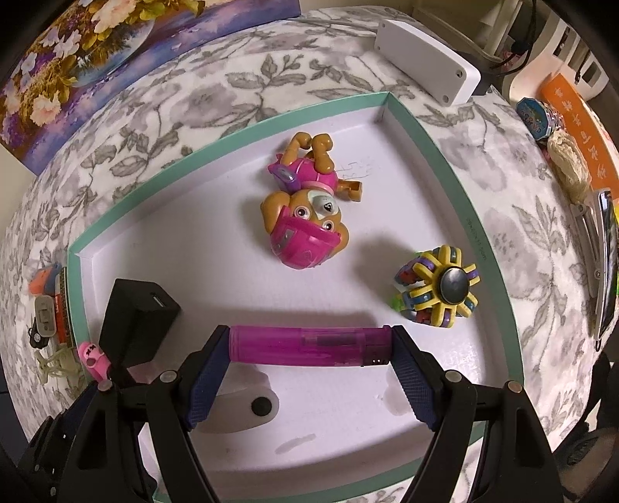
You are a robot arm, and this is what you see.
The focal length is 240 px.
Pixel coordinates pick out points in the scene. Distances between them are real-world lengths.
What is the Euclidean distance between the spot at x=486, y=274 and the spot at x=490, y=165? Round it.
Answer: roughly 0.11 m
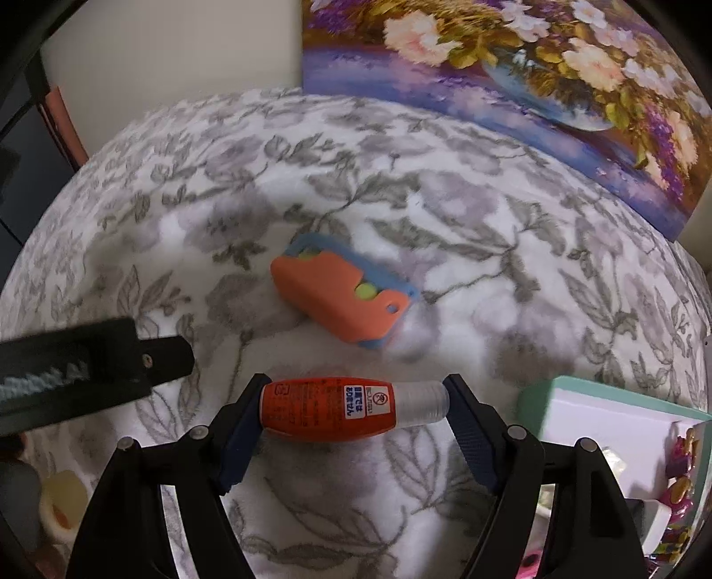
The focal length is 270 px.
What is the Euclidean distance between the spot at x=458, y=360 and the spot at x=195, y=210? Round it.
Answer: roughly 0.20 m
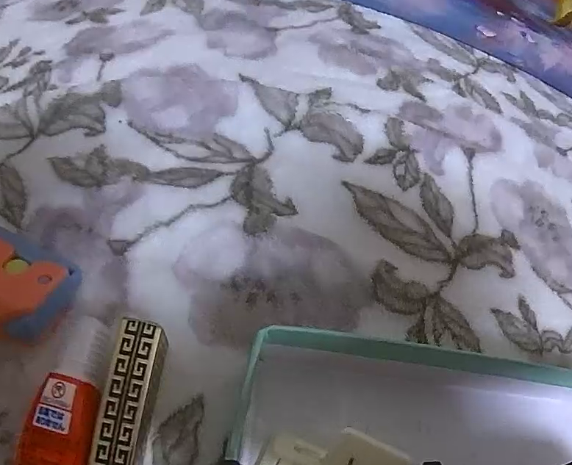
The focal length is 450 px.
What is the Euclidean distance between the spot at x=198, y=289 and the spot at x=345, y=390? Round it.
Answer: roughly 0.07 m
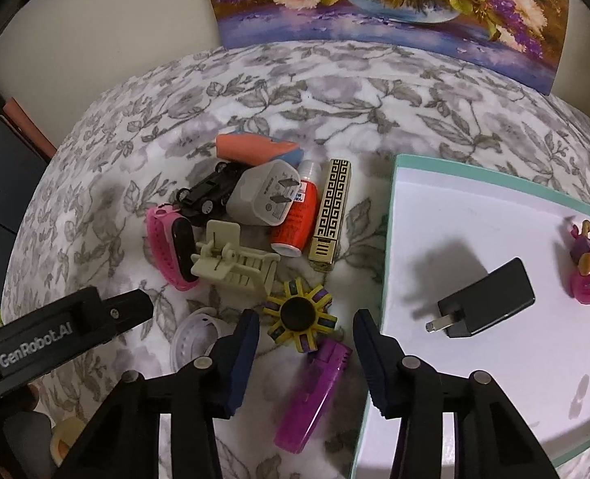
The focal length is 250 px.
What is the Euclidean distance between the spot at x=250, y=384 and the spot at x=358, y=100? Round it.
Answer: roughly 0.27 m
